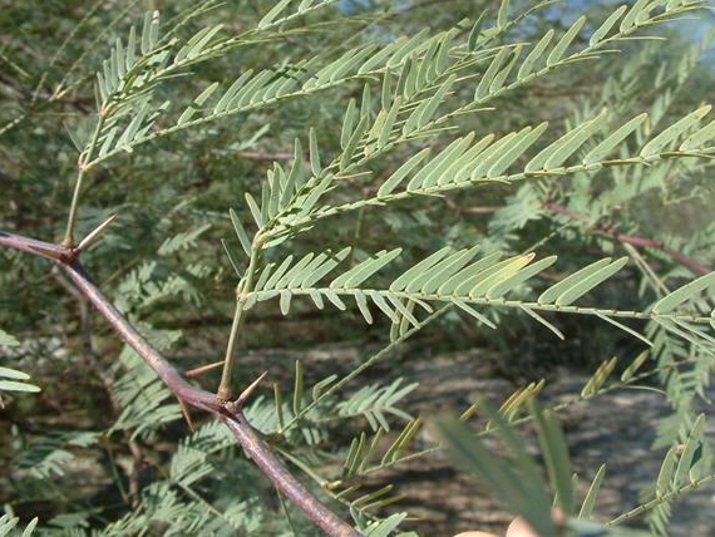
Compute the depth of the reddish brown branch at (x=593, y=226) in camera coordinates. 43.0cm
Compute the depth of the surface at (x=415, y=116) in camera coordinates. 21.7cm
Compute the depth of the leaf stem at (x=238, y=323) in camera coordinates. 20.7cm
